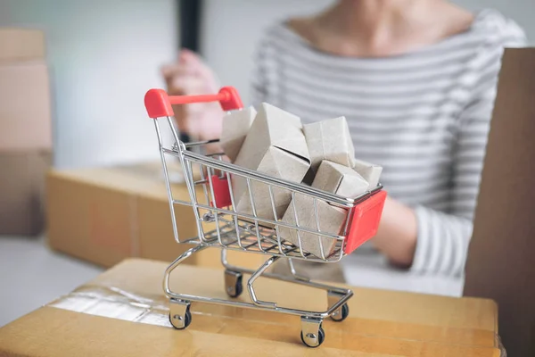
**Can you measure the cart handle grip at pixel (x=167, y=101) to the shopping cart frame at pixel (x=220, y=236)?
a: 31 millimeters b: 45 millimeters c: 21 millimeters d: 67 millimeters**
d

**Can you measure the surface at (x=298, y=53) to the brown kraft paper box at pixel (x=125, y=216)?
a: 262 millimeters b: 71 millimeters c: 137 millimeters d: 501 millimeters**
a

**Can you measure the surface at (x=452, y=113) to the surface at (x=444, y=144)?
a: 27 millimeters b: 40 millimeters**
a

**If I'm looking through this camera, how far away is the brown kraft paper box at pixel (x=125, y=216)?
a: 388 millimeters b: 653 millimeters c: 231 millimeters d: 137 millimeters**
b

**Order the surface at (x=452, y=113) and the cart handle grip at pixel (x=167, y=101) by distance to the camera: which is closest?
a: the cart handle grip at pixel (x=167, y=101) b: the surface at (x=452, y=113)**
a

